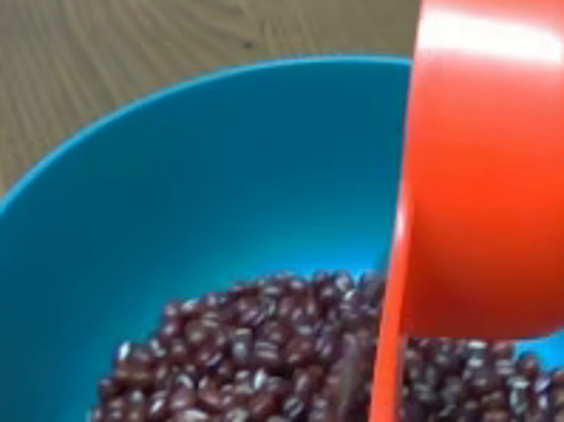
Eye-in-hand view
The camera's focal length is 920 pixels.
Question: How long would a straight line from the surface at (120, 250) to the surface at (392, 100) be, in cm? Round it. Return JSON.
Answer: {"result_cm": 8}

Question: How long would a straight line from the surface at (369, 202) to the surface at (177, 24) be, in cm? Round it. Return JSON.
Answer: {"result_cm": 22}

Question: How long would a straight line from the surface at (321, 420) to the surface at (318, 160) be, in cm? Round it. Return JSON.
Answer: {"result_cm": 7}

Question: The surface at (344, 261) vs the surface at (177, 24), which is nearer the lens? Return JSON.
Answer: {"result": "surface at (344, 261)"}

